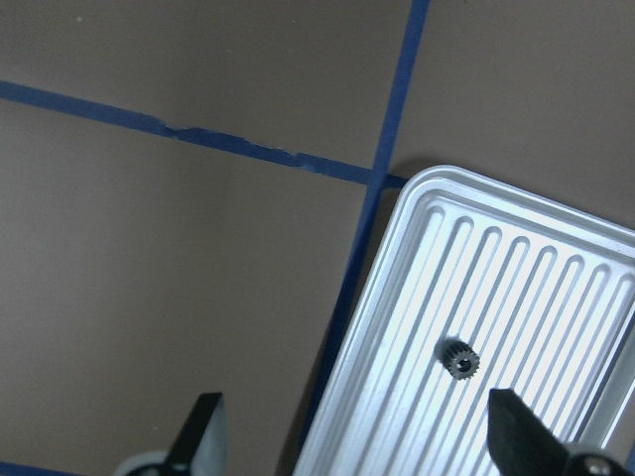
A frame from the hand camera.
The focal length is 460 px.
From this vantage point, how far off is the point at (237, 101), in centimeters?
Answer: 26.5 centimeters
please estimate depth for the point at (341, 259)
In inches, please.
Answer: 11.2 inches
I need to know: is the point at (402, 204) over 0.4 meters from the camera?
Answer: No
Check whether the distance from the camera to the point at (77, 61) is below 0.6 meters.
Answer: Yes
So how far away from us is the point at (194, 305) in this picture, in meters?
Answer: 0.285 meters
